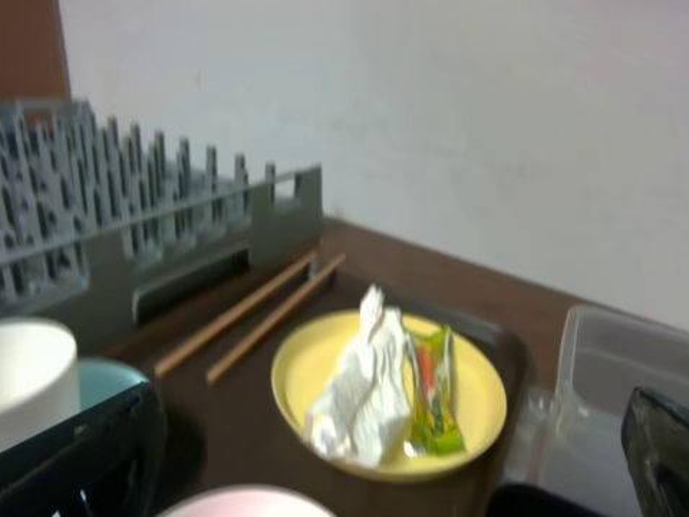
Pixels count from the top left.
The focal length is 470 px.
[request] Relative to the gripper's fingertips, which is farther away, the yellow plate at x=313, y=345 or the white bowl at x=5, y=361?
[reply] The yellow plate.
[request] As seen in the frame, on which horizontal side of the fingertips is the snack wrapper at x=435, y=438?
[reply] Right.
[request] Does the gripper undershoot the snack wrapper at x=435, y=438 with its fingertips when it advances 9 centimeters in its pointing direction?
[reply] Yes.
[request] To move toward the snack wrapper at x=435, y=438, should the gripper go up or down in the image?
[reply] Down.
